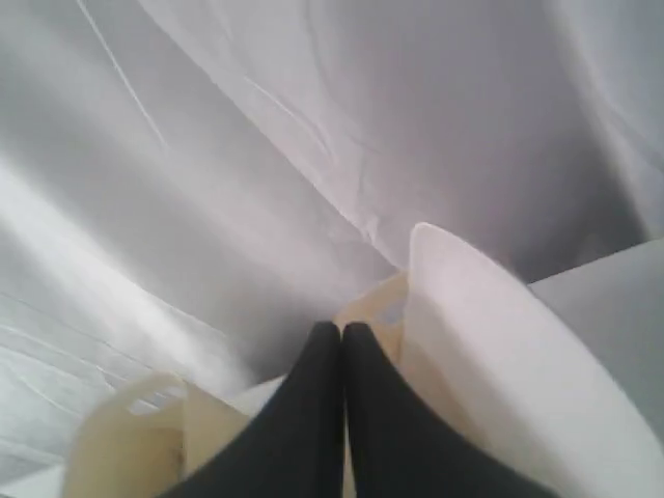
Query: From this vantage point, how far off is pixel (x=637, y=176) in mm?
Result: 528mm
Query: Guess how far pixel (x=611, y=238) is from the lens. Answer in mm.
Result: 578mm
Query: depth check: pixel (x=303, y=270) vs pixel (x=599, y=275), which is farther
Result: Pixel (x=303, y=270)
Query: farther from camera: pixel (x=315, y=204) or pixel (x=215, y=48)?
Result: Pixel (x=315, y=204)
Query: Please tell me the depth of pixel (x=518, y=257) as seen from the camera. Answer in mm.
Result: 598mm
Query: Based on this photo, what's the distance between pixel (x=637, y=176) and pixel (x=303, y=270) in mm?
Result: 362mm
